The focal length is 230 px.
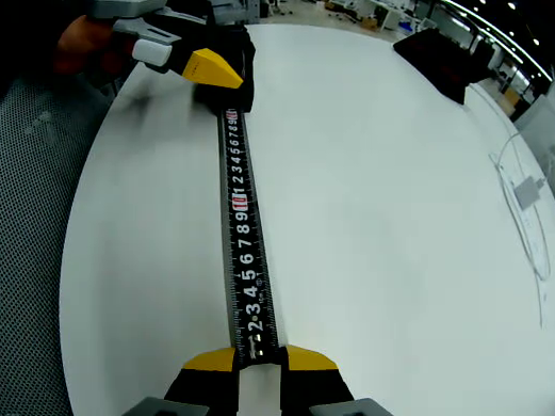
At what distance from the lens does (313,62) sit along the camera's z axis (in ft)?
0.867

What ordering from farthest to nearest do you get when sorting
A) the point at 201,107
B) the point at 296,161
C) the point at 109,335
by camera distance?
the point at 201,107, the point at 296,161, the point at 109,335

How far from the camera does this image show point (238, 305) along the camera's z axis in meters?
0.107

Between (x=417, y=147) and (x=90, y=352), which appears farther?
(x=417, y=147)

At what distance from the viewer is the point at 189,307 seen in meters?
0.121

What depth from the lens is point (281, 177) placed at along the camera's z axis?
168 millimetres

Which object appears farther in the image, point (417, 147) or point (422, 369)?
point (417, 147)

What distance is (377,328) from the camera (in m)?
0.122

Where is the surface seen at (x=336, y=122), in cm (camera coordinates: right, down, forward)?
(5.7, -8.4, 20.3)

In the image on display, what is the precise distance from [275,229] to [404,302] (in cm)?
10.5

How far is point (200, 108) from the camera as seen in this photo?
0.672 feet

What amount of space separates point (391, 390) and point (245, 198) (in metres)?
0.166

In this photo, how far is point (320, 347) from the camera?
0.115 meters

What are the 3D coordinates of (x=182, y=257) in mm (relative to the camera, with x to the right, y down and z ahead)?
(-62, 32, 135)

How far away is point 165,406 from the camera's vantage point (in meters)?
0.040

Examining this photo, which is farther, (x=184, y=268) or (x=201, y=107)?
(x=201, y=107)

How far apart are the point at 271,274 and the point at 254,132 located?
0.121 m

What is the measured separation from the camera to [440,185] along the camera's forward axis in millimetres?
181

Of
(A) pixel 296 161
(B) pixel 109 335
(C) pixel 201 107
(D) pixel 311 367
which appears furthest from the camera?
(C) pixel 201 107

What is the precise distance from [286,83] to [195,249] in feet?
0.666

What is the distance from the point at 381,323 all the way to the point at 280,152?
14.8cm

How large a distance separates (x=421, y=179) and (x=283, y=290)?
0.161 m

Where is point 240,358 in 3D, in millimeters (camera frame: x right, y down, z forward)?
(-17, 73, 91)
